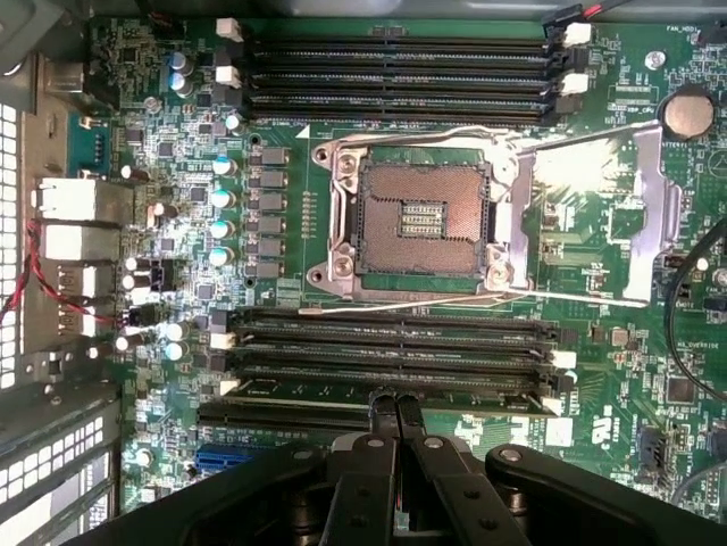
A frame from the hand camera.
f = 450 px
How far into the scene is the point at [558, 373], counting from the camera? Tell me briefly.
Seen from the camera, the point at [558, 373] lies at a depth of 192mm.
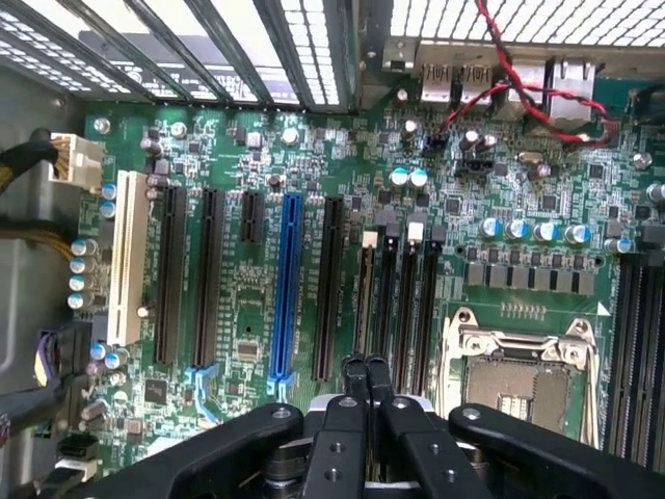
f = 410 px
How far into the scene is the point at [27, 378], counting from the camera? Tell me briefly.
Seen from the camera, the point at [27, 378] lies at a depth of 196mm.
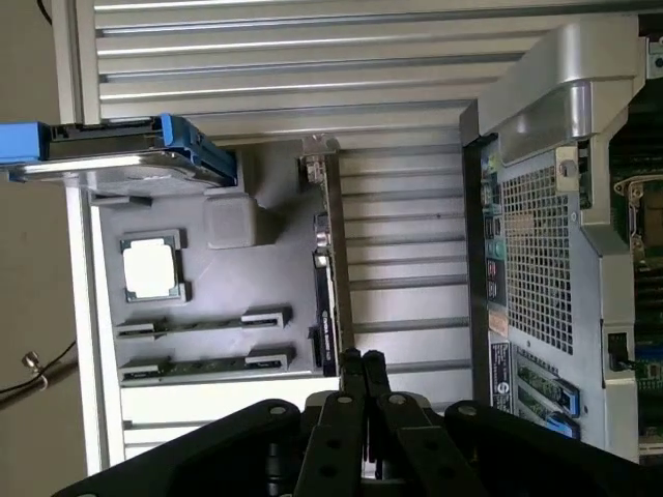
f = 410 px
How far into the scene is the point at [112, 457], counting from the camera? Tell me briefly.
Seen from the camera, the point at [112, 457] lies at a depth of 375mm.
